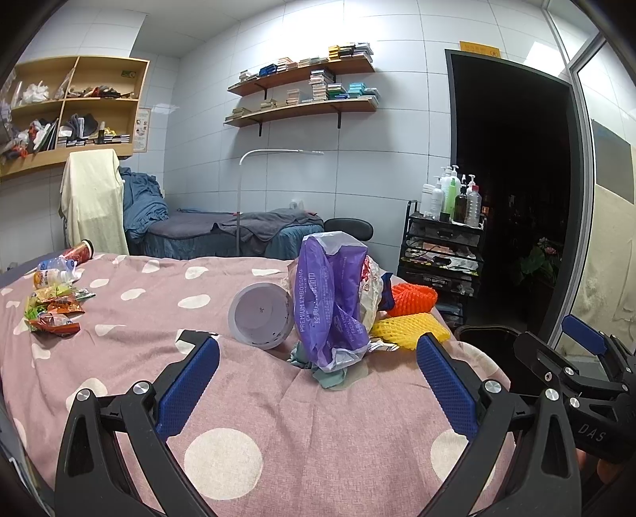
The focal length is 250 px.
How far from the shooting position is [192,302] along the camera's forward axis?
43.6 cm

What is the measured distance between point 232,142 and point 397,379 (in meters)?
2.24

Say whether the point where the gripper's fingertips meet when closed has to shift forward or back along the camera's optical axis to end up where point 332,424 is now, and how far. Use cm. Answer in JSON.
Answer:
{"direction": "forward", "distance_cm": 4.5}

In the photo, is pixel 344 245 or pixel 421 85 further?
pixel 421 85

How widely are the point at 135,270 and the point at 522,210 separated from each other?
3734 mm

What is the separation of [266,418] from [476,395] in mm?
182

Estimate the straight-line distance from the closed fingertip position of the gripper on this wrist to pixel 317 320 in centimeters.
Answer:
12.2

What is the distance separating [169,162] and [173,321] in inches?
115.76

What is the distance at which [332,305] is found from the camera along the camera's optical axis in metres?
0.27

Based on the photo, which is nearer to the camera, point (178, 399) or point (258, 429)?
point (178, 399)

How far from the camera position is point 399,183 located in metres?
1.39

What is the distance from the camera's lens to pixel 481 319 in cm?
182.5

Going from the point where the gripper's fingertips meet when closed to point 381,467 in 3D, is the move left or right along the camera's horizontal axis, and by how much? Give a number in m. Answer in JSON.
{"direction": "right", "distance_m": 0.045}

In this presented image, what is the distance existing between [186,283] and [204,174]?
6.763ft

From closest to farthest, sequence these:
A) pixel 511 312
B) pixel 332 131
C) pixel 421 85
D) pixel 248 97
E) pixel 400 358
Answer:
pixel 400 358 → pixel 421 85 → pixel 332 131 → pixel 248 97 → pixel 511 312

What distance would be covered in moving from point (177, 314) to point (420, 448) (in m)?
0.42

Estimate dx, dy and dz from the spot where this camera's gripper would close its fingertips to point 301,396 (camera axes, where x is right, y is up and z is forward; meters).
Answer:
(-0.017, -0.092, 0.086)

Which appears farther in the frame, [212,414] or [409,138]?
[409,138]

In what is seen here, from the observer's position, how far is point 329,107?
135.4 centimetres

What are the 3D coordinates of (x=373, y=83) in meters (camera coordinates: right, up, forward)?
(0.362, 1.222, 1.259)

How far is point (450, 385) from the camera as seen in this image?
0.243ft

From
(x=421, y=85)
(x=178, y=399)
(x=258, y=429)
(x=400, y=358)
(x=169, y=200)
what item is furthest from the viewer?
(x=169, y=200)

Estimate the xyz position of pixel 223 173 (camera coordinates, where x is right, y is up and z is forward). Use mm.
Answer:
(-885, 858, 2020)

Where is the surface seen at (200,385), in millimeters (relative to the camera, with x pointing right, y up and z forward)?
(-50, -49, 85)

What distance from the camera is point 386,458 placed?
135 mm

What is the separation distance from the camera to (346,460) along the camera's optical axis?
13.7cm

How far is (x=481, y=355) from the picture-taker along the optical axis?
0.856ft
